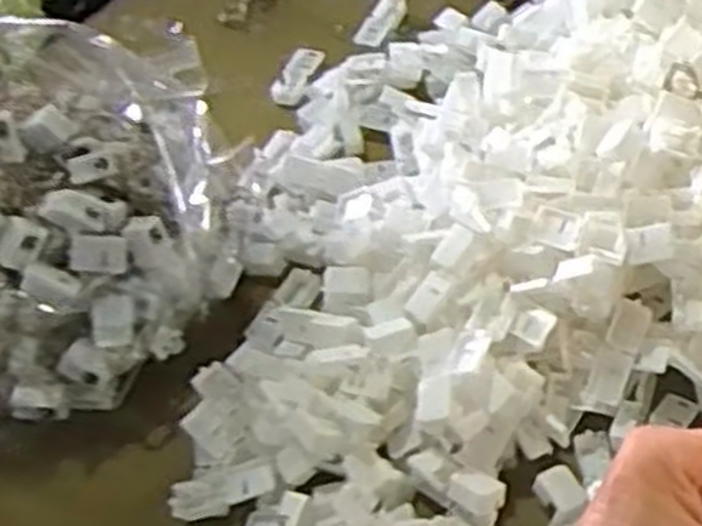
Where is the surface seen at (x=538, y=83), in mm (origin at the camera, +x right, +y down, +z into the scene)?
(115, -110, 613)

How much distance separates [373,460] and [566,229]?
0.155 metres

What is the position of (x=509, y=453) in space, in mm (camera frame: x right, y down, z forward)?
(84, 101, 519)

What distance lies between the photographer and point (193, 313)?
608mm

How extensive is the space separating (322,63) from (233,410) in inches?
12.84

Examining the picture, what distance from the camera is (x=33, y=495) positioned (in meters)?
0.583

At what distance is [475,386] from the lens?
0.501 metres

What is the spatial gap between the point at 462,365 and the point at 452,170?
13.7cm

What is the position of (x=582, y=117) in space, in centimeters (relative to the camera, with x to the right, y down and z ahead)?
(13.5, -8.5, 57.6)

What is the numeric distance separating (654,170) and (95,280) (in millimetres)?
312

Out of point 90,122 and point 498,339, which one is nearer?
point 498,339

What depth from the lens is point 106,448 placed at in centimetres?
59.0

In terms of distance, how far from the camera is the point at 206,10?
0.869 m

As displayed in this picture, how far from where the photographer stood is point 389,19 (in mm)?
807

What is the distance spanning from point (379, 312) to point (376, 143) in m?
0.192

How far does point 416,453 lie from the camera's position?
523mm

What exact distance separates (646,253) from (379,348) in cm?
14.9

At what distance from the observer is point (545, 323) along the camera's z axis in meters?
0.510

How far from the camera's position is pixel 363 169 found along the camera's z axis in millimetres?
683
